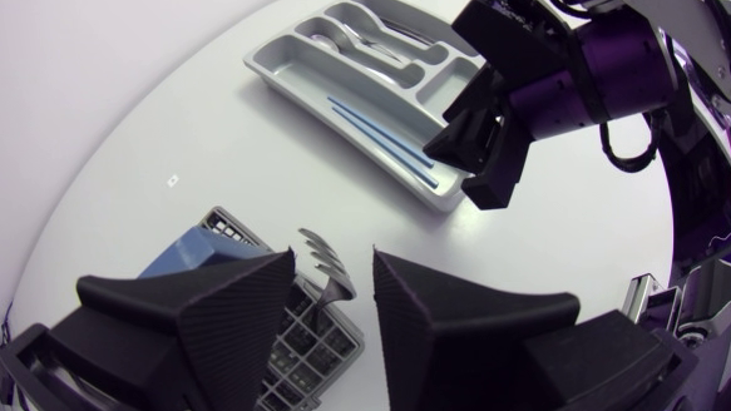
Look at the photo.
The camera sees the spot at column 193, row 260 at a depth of 0.09m.
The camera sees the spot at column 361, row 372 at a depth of 0.25m.
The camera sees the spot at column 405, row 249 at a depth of 0.30m.
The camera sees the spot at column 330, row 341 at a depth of 0.16m.
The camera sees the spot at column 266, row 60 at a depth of 0.38m.
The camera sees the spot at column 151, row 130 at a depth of 0.39m.
